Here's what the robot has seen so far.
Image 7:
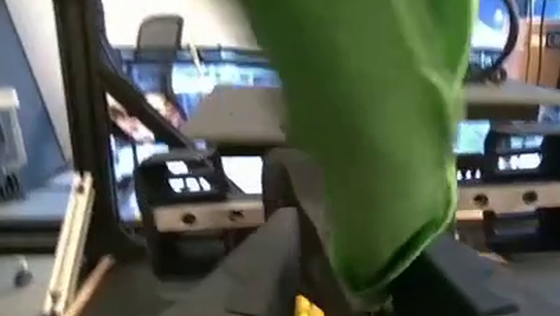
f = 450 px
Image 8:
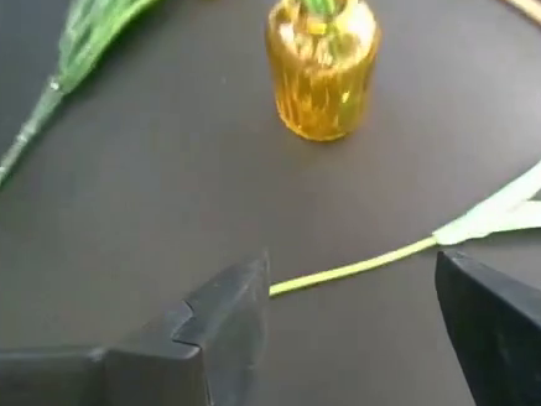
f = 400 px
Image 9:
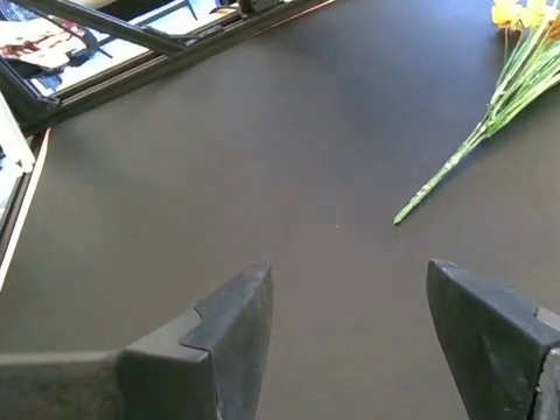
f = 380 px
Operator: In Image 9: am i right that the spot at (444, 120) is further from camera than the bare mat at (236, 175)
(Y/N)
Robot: N
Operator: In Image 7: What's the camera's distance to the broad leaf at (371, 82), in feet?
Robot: 0.2 feet
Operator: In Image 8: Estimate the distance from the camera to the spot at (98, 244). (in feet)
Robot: 0.9 feet
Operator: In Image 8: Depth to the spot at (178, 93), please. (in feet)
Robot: 1.0 feet
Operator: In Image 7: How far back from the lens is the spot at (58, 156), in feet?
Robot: 10.4 feet
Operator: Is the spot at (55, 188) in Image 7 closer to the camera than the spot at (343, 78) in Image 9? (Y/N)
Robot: N
